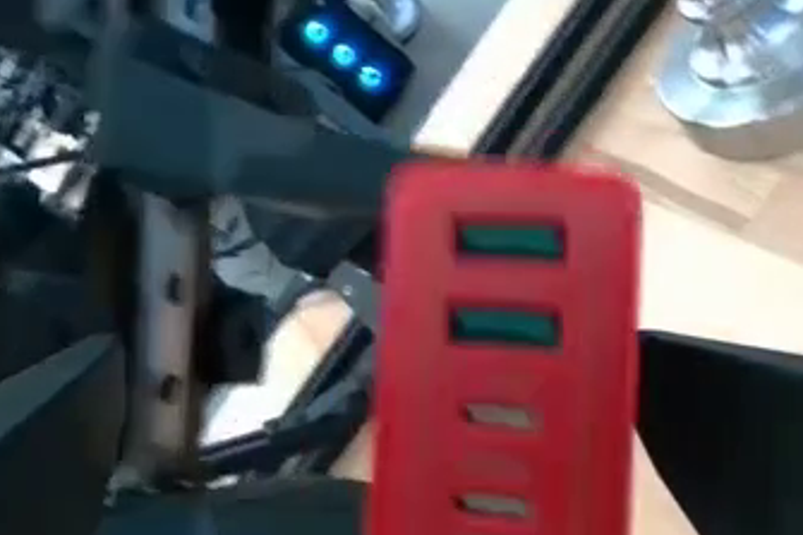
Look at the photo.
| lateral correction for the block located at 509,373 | Right. |
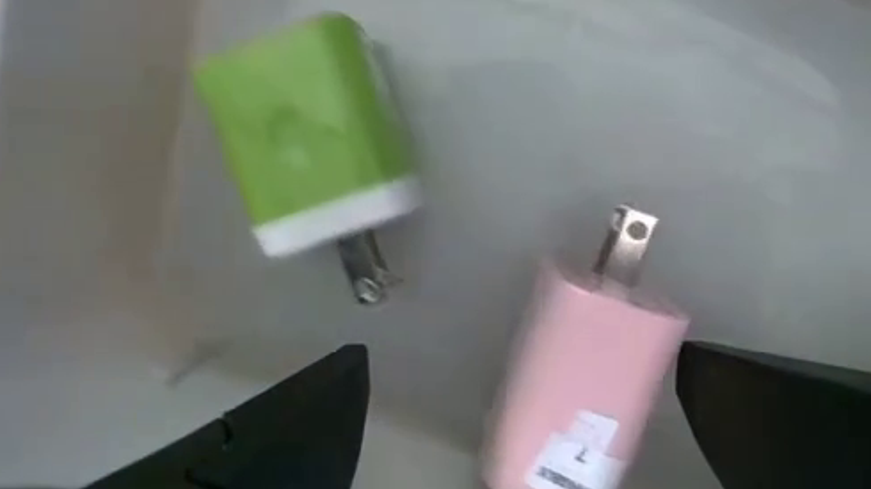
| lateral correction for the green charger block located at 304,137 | Left. |
